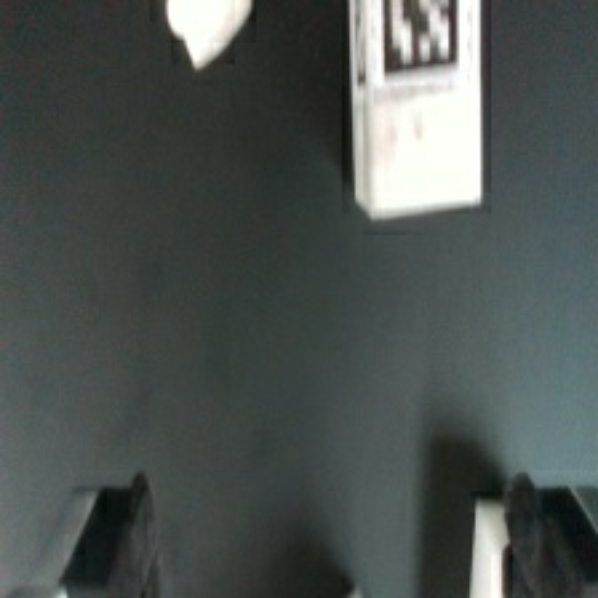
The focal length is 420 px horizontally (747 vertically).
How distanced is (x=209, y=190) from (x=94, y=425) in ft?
0.21

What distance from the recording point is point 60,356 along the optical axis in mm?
151

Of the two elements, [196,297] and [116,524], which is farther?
[196,297]

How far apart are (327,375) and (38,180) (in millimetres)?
106

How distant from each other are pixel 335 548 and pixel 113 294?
0.318ft

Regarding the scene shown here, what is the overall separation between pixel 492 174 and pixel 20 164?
0.529ft

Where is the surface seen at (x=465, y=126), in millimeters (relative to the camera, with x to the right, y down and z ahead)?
(44, -26, 115)

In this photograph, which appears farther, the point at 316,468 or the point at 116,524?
the point at 316,468

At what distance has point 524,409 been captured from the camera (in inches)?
6.21

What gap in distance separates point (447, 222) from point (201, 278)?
87 millimetres

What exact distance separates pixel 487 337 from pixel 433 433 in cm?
2.8

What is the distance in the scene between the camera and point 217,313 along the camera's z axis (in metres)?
0.15

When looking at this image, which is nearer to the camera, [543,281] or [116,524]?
[116,524]

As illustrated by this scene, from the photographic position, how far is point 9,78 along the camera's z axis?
13.9cm

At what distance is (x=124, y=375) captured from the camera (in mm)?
152

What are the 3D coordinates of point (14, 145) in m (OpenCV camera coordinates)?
(-0.097, -0.028, 0.141)

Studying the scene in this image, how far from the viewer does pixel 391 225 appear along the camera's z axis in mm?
148

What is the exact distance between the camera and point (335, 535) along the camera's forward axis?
0.531 feet

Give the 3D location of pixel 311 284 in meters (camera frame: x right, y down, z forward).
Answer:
(0.003, -0.002, 0.150)

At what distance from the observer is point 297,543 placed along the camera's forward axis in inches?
6.37

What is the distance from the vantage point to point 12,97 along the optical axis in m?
0.14
